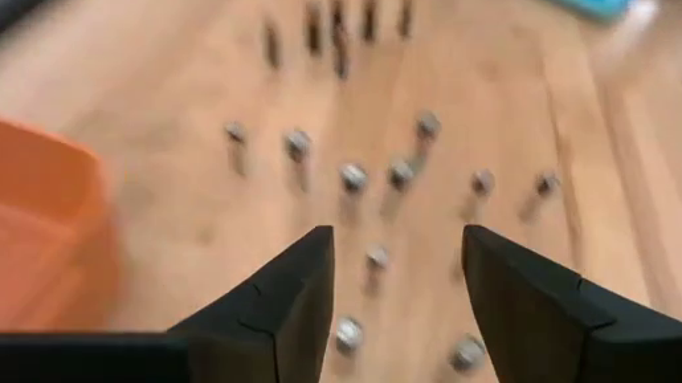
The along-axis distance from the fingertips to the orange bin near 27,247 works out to 4.8 inches.
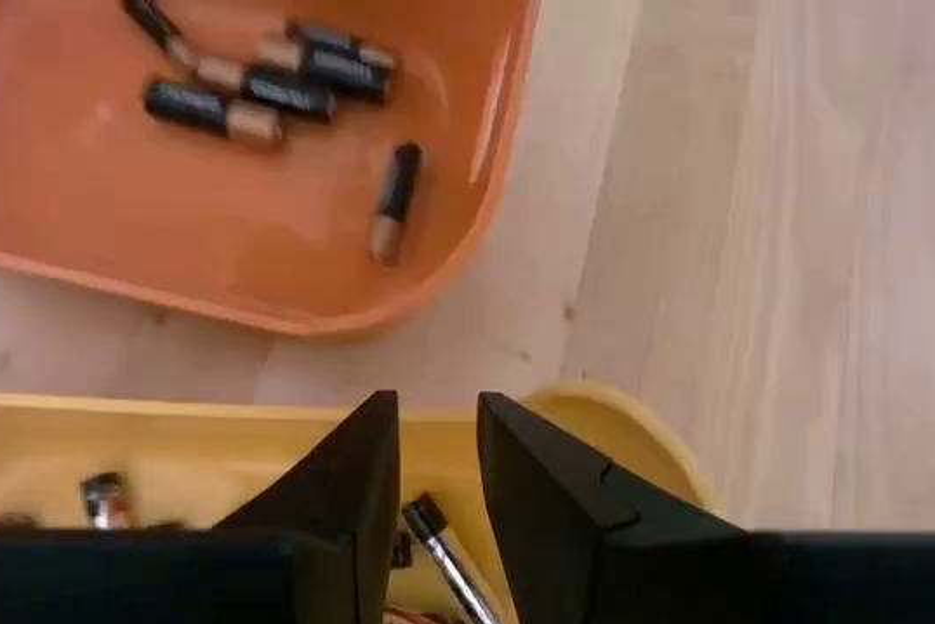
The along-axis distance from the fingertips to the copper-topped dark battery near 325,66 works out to 4.5 inches.
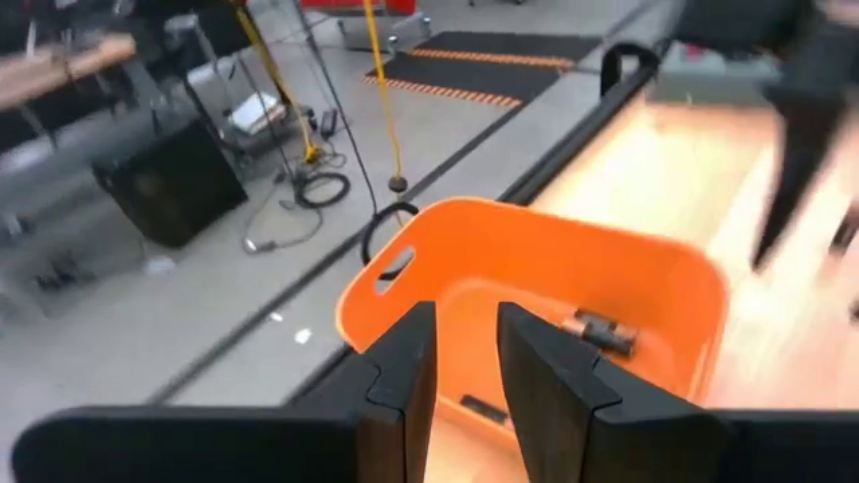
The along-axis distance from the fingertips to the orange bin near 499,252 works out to 8.7 inches.
